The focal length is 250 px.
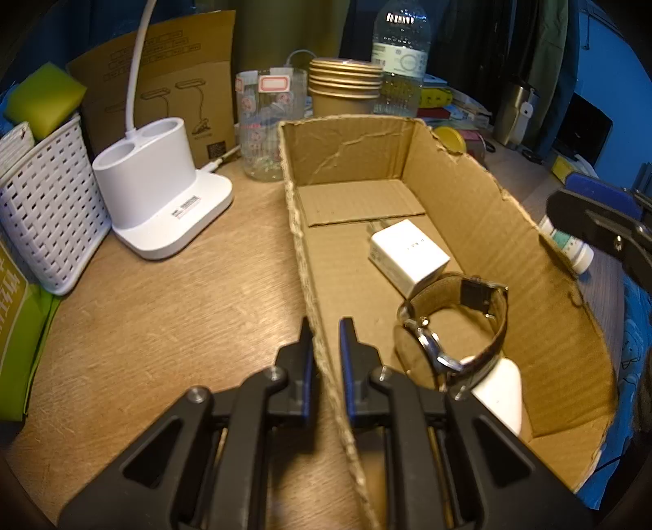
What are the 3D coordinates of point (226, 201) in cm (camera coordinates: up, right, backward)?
(5.0, -8.0, -19.1)

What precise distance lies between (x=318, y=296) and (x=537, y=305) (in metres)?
0.130

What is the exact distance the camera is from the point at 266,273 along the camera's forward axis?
0.518 feet

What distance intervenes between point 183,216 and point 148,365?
113 millimetres

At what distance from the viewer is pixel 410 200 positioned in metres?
0.208

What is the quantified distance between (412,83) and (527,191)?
0.805 feet

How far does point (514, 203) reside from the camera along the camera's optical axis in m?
0.114

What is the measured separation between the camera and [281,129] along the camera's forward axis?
0.152 metres

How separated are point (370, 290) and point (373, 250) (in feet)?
0.084

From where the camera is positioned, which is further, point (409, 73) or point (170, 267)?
point (409, 73)

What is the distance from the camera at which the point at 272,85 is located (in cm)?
15.4

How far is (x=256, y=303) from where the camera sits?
0.143 meters

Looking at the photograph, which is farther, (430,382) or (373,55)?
(373,55)

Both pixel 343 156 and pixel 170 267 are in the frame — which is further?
pixel 343 156

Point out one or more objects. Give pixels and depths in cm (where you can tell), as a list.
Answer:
- small white bottle [570,249]
- desk [171,326]: 12.7 cm
- box [468,192]: 14.9 cm
- white charger [407,255]: 14.3 cm
- watch [456,326]: 13.5 cm

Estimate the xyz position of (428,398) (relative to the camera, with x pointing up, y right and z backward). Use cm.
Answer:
(-4.5, 3.4, -6.8)

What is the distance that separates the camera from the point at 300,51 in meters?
0.271

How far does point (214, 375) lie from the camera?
0.113 meters
